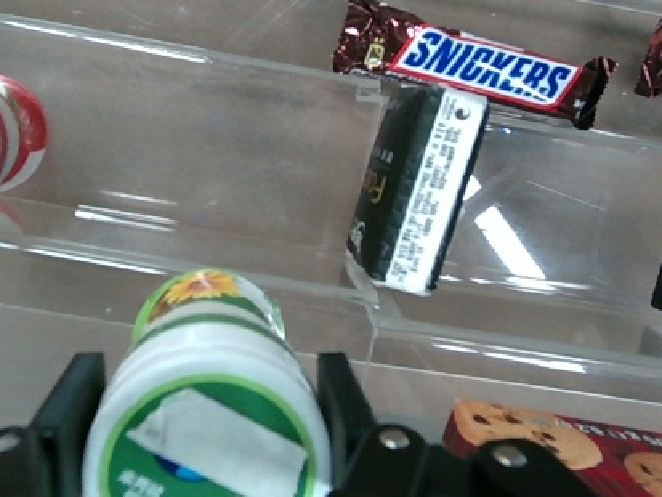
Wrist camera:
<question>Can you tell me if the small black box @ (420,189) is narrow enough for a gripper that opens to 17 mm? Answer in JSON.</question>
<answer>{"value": false}</answer>
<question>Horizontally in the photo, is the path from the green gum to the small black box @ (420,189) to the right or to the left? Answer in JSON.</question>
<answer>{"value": "right"}</answer>
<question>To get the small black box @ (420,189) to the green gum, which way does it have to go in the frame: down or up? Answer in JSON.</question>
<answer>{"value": "down"}</answer>
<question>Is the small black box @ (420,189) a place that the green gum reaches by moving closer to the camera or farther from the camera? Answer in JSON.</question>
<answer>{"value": "farther"}</answer>
